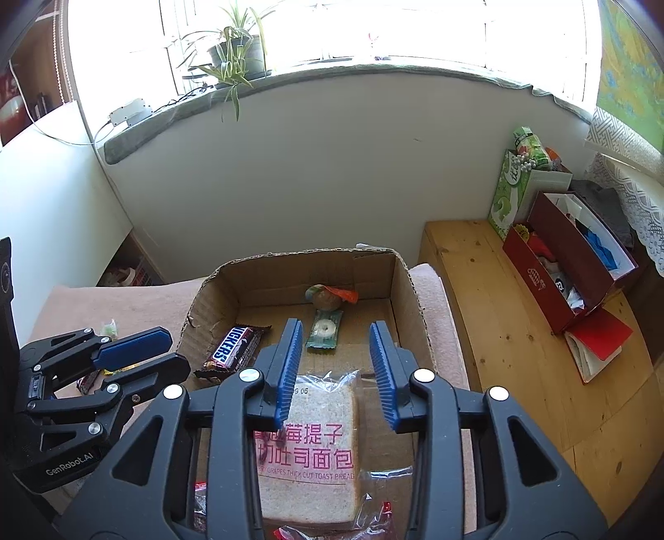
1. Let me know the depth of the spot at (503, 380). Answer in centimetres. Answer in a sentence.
The distance between the lens and the spot at (503, 380) is 38 cm.
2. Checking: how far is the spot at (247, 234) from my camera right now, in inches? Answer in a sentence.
From the lens, the spot at (247, 234) is about 29 in away.
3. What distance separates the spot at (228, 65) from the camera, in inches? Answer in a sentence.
Along the camera's viewing axis, the spot at (228, 65) is 12 in out.
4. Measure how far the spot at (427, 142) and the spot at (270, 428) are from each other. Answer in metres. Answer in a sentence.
Going straight from the spot at (427, 142) to the spot at (270, 428) covers 0.64 m.
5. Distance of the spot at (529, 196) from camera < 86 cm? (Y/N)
Y
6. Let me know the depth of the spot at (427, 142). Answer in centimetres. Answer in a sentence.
The range from the camera to the spot at (427, 142) is 54 cm.
